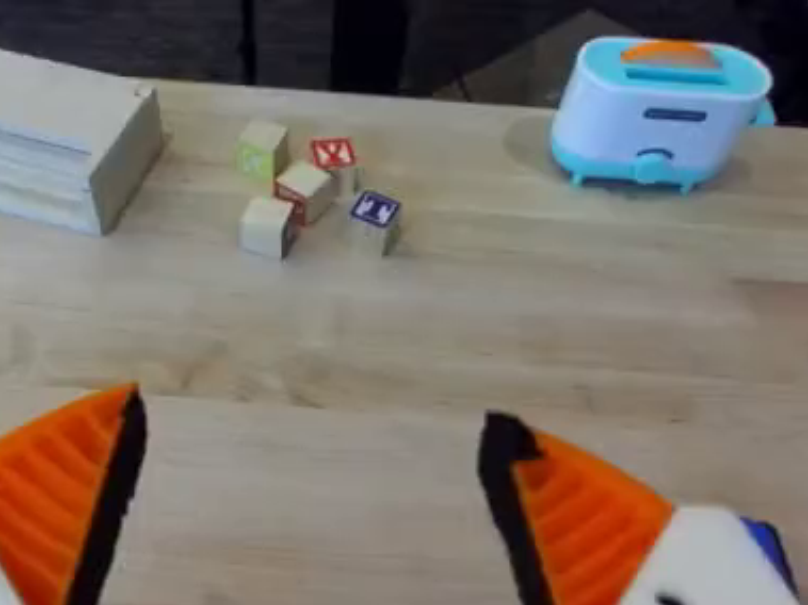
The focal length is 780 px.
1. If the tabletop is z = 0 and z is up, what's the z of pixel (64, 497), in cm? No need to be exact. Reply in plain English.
It's 28 cm up.
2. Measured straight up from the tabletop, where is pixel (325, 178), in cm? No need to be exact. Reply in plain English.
It's 3 cm up.
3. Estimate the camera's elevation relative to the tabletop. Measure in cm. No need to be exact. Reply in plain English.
The camera is at 41 cm.
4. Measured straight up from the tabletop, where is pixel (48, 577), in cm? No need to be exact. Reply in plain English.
It's 29 cm up.
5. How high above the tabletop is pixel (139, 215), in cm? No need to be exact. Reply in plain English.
It's 0 cm up.
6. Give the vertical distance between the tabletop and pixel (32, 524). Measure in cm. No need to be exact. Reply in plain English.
It's 28 cm up.
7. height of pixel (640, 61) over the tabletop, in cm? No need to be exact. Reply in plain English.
It's 9 cm up.
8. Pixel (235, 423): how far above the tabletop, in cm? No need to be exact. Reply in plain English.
Its height is 0 cm.
